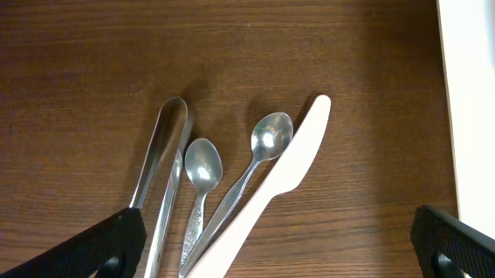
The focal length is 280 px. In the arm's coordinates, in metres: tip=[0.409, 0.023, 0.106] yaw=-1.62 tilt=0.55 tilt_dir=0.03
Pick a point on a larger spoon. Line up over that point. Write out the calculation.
Larger spoon: at (271, 134)
Spot straight below the gripper: (285, 182)
Gap right in the image ≈ -0.010 m
Gap up in the image ≈ 0.035 m
Image right, in the arm's axes = (cos(yaw), sin(yaw)) = (cos(-1.62), sin(-1.62)) = (-0.049, -0.999)
Image up, in the arm's axes = (-sin(yaw), cos(yaw)) = (0.999, -0.049)
Move = gap right × image right + gap up × image up = -0.010 × (-0.049, -0.999) + 0.035 × (0.999, -0.049) = (0.035, 0.008) m
Target = tip + move = (0.409, 0.023) + (0.035, 0.008) = (0.444, 0.031) m
Distance to move = √(0.035² + 0.008²) = 0.036 m
Lined up before the move (within 0.02 m)? 0.036 ≥ 0.02, so no
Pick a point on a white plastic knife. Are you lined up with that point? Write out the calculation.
White plastic knife: at (292, 165)
Spot straight below the gripper: (285, 182)
Gap right in the image ≈ 0.005 m
Gap up in the image ≈ 0.013 m
Image right, in the arm's axes = (cos(yaw), sin(yaw)) = (cos(-1.62), sin(-1.62)) = (-0.049, -0.999)
Image up, in the arm's axes = (-sin(yaw), cos(yaw)) = (0.999, -0.049)
Move = gap right × image right + gap up × image up = 0.005 × (-0.049, -0.999) + 0.013 × (0.999, -0.049) = (0.013, -0.006) m
Target = tip + move = (0.409, 0.023) + (0.013, -0.006) = (0.422, 0.017) m
Distance to move = √(0.013² + (-0.006)²) = 0.014 m
Lined up (within 0.02 m)? 0.014 < 0.02, so yes
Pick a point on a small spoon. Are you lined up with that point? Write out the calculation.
Small spoon: at (202, 166)
Spot straight below the gripper: (285, 182)
Gap right in the image ≈ -0.057 m
Gap up in the image ≈ 0.011 m
Image right, in the arm's axes = (cos(yaw), sin(yaw)) = (cos(-1.62), sin(-1.62)) = (-0.049, -0.999)
Image up, in the arm's axes = (-sin(yaw), cos(yaw)) = (0.999, -0.049)
Move = gap right × image right + gap up × image up = -0.057 × (-0.049, -0.999) + 0.011 × (0.999, -0.049) = (0.014, 0.056) m
Target = tip + move = (0.409, 0.023) + (0.014, 0.056) = (0.423, 0.079) m
Distance to move = √(0.014² + 0.056²) = 0.058 m
Lined up (within 0.02 m)? 0.058 ≥ 0.02, so no
